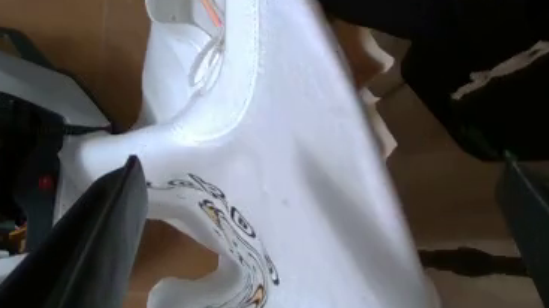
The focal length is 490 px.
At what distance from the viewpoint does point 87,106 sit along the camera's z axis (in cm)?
110.2

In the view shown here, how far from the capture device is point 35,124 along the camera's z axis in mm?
1085

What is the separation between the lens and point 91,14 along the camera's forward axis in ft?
3.893

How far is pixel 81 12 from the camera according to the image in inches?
46.55

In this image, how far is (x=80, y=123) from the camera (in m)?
1.092

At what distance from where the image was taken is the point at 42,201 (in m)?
1.034

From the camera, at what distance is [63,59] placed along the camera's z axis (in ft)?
3.829

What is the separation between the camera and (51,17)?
1.168m
